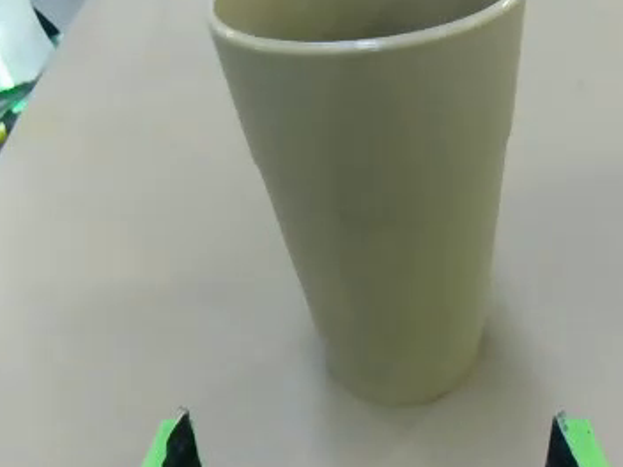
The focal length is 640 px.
Operator: I want to know how far pixel (303, 200) is from the camera.
Robot: 0.174 m
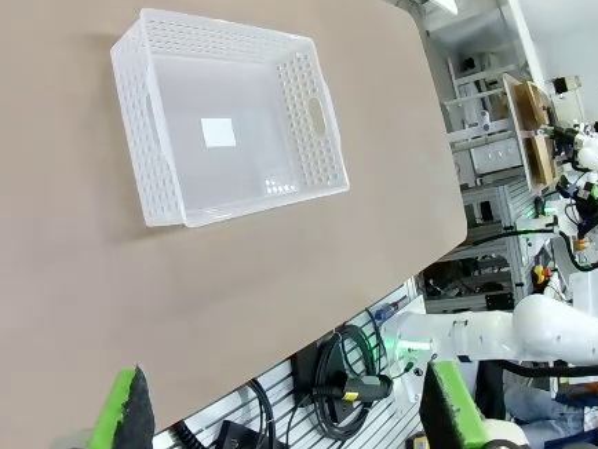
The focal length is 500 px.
Operator: I want to know how far pixel (170, 69) is from the camera.
Robot: 0.536 m
